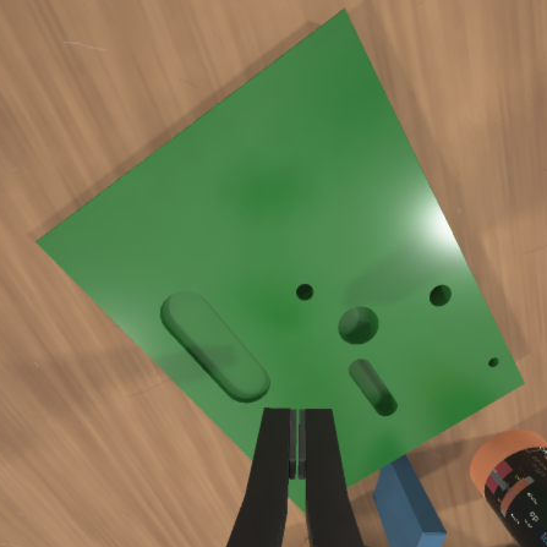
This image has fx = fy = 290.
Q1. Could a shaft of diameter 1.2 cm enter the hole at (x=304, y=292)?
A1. Nope

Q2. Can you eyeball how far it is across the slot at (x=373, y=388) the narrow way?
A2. Around 1.3 cm

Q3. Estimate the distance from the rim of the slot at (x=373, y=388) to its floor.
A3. Around 0.9 cm

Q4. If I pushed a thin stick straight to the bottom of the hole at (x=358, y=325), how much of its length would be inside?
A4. Around 1.1 cm

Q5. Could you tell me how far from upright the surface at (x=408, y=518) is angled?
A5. Around 0°

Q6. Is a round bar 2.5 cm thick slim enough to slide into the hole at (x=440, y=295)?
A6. Nope

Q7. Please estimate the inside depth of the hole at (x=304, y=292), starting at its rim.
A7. Around 1.2 cm

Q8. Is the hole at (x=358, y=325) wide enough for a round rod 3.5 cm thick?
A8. Nope

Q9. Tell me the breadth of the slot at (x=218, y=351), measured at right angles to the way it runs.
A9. Around 2.5 cm

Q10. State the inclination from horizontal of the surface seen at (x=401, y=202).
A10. Around 0°

